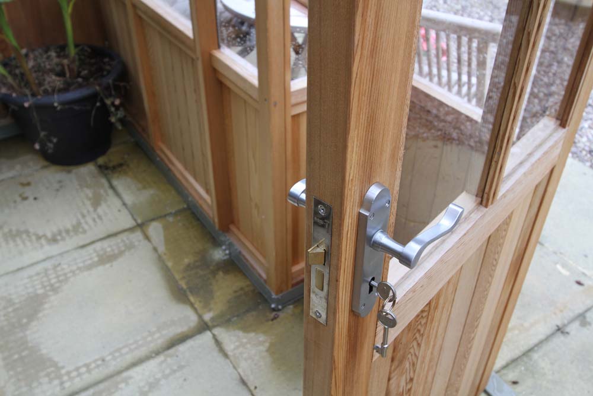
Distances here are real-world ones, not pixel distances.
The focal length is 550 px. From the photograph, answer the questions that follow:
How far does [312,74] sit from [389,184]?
0.69ft

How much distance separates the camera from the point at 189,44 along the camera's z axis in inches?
89.3

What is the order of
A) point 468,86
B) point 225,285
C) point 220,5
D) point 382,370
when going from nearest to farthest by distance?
point 382,370 → point 468,86 → point 220,5 → point 225,285

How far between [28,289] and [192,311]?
2.54 feet

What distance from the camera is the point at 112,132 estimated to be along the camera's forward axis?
11.7 ft

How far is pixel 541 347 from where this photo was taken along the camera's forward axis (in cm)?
232

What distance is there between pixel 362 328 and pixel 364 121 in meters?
0.38

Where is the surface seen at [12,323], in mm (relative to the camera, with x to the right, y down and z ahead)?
(-1213, 535, 2350)

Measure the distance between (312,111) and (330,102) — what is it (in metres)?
0.04

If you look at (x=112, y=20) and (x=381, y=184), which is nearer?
(x=381, y=184)

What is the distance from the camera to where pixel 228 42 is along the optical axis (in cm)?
212

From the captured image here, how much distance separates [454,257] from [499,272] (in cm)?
44

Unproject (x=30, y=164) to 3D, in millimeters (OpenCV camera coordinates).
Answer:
(-1584, -198, 3271)

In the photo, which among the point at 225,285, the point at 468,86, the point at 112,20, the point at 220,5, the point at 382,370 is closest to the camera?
the point at 382,370

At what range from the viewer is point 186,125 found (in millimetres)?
2697

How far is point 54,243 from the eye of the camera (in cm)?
274

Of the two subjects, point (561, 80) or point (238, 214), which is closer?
point (561, 80)

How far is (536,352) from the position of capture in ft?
7.54

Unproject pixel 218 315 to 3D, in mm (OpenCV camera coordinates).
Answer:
(-340, 512, 2395)

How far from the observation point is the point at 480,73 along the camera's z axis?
3.89ft

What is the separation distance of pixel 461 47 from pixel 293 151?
837mm

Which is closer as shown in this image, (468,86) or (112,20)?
(468,86)

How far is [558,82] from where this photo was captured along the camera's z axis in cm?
131
